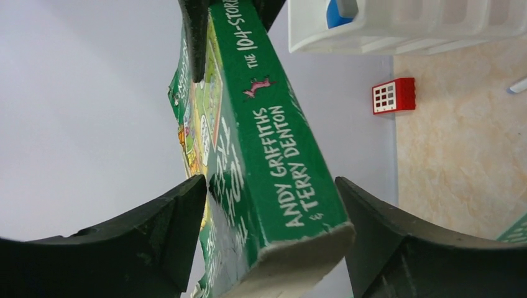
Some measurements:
If the gripper were lined up over the thick book seen at <277, 234> but meant to reach the white pen seen at <514, 88>, which way should it shift in the image, left or right?
right

Would it be incorrect to say the thick book seen at <277, 234> sits farther from the lens than the white pen seen at <514, 88>?
yes

If someone denied that the white pen seen at <514, 88> is nearer the camera than the thick book seen at <277, 234>, would they be right or wrong?
right

In a left-right flipped copy of this picture, which side would the white pen seen at <514, 88> be on relative to the thick book seen at <277, 234>, right or left?
left

